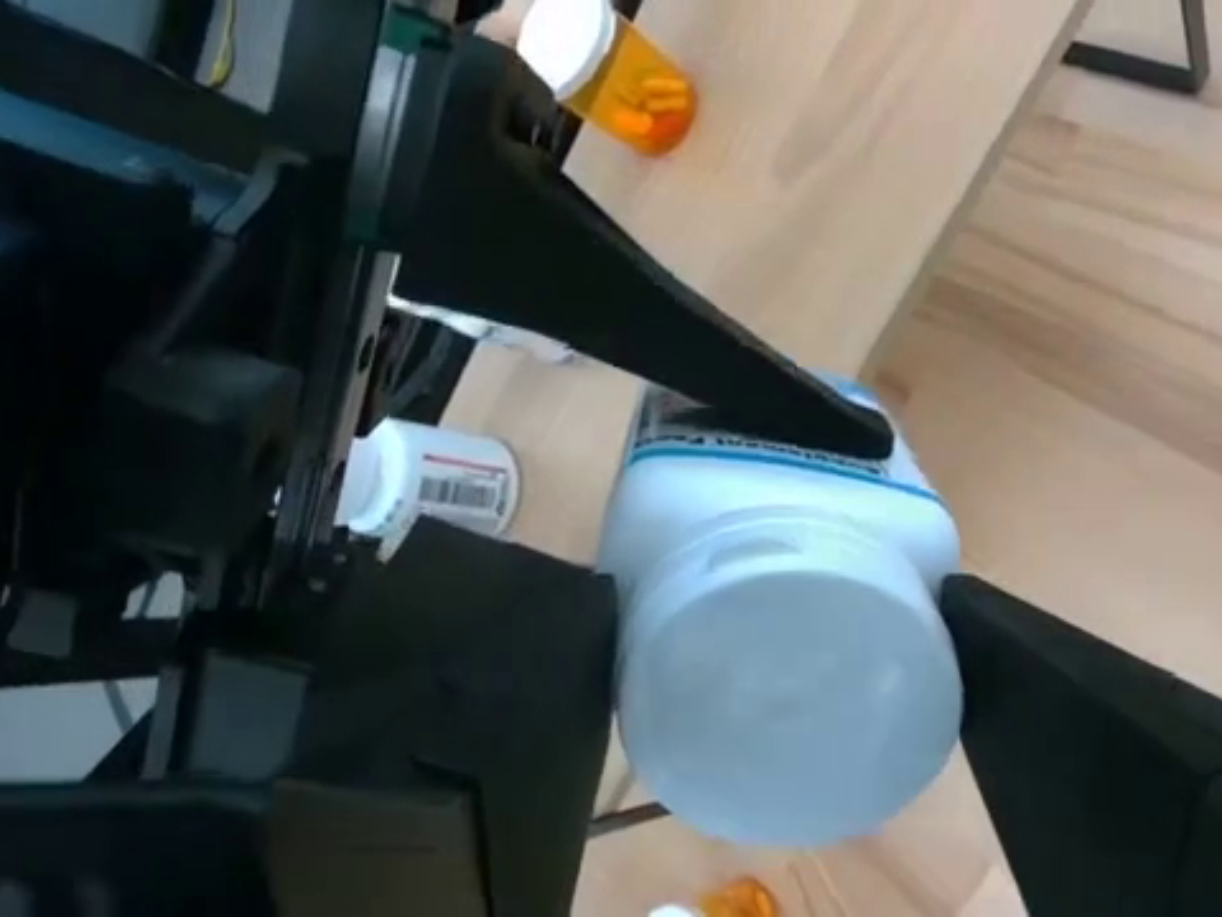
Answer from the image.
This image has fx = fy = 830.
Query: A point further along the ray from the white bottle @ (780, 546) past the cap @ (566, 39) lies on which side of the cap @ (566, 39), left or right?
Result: left
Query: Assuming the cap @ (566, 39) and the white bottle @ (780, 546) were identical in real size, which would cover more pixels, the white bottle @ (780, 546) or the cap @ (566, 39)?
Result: the white bottle
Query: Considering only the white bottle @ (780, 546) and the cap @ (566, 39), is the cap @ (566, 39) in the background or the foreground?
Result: the background
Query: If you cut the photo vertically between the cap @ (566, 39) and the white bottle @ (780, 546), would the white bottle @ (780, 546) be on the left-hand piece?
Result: no
